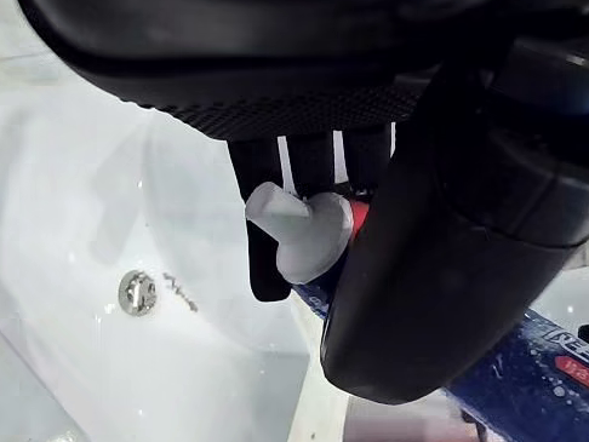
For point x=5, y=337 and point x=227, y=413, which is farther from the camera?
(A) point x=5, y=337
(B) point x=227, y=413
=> B
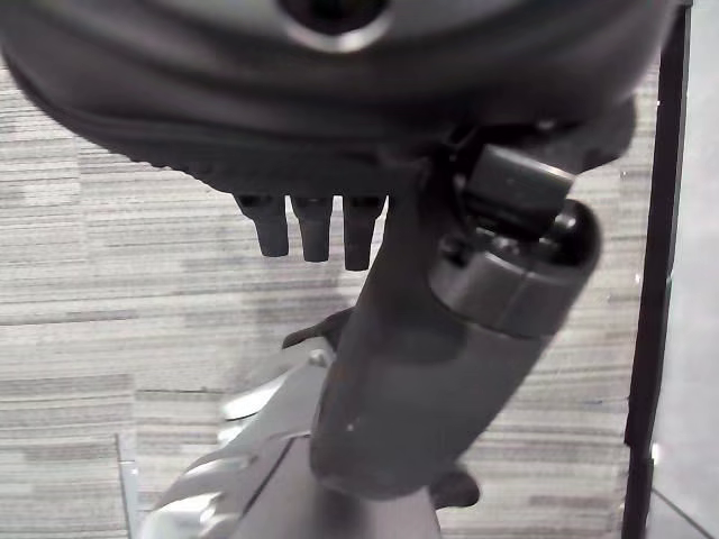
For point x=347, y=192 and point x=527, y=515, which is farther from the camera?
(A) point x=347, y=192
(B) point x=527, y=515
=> B
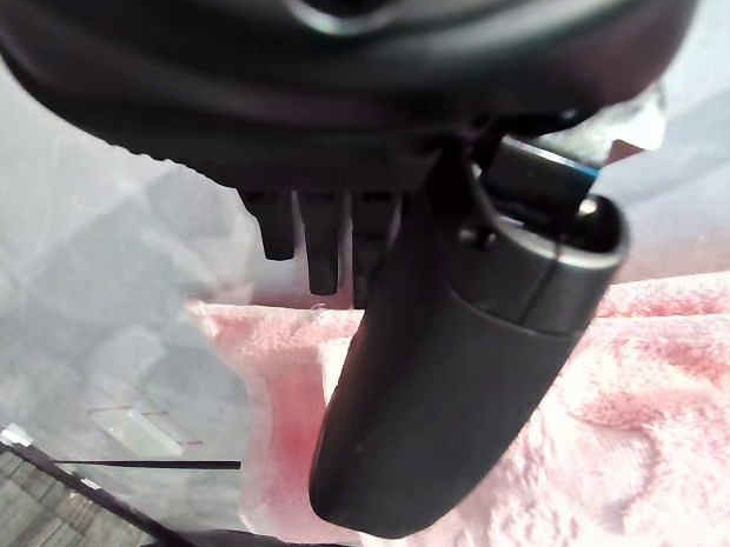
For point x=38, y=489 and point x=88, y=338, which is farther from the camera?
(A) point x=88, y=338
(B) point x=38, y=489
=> B
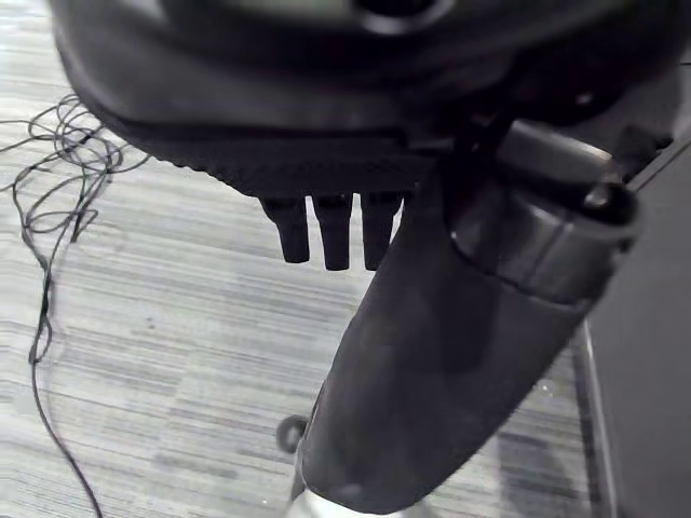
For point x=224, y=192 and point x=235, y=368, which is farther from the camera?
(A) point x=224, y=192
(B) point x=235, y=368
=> A
